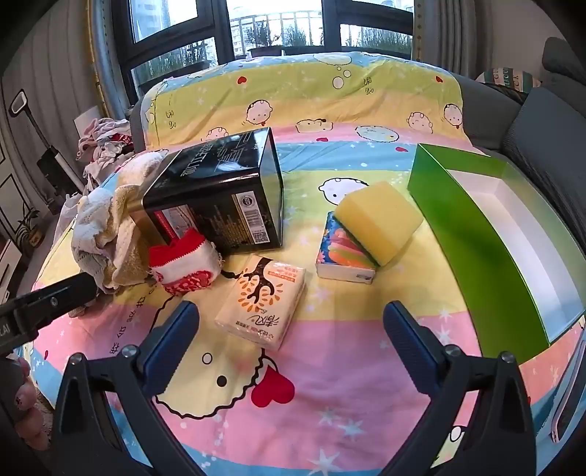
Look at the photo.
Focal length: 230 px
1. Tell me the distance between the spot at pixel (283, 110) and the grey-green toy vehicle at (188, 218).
I can't answer that: there isn't a grey-green toy vehicle in the photo.
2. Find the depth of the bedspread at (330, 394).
About 130 mm
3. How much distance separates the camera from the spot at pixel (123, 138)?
About 551 mm
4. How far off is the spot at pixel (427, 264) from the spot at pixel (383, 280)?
About 55 mm
